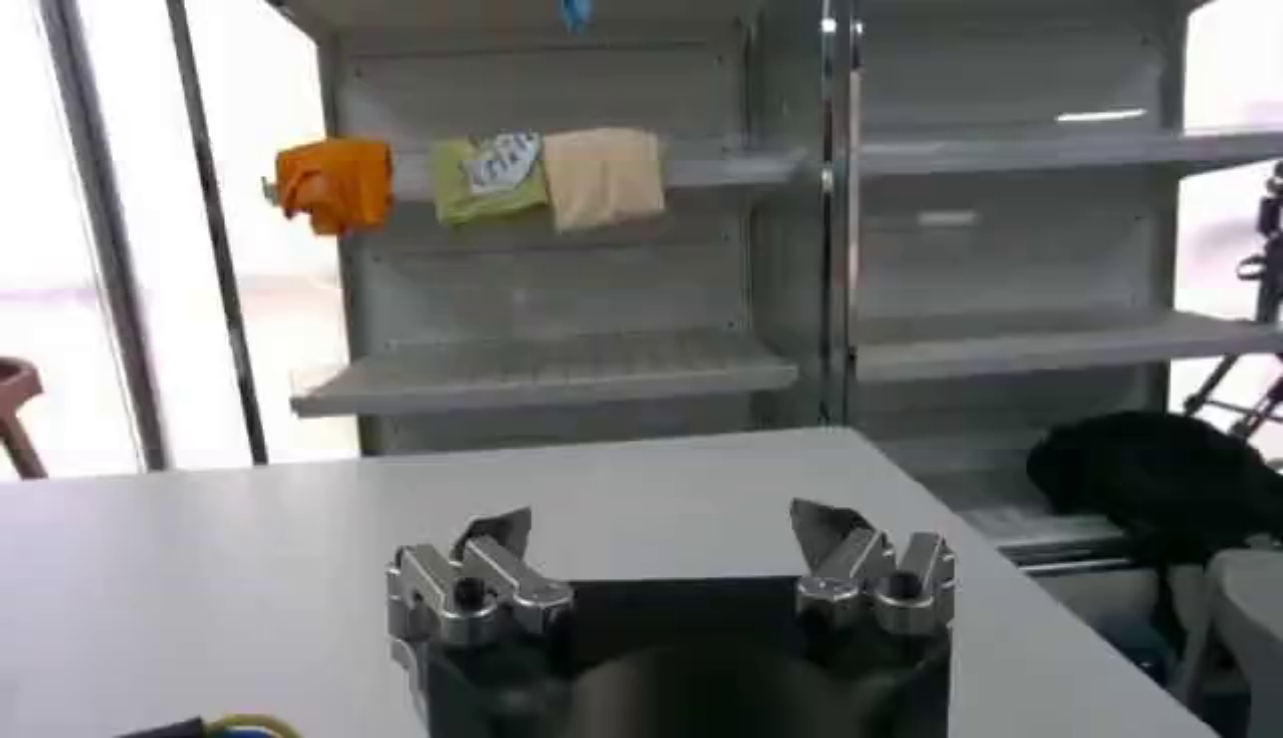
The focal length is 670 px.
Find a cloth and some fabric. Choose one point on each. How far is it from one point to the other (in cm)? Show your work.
Cloth: at (331, 173), depth ≈ 107.8 cm
Fabric: at (488, 173), depth ≈ 110.0 cm
Difference in the image plane ≈ 25.1 cm
Depth difference = 110.0 - 107.8 = 2.2 cm
Straight-line distance = √(difference in the image plane² + depth difference²) = √(25.1² + 2.2²) = 25.2 cm
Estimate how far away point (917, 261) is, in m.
1.543
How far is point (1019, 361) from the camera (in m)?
1.236
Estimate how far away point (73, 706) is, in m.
0.316
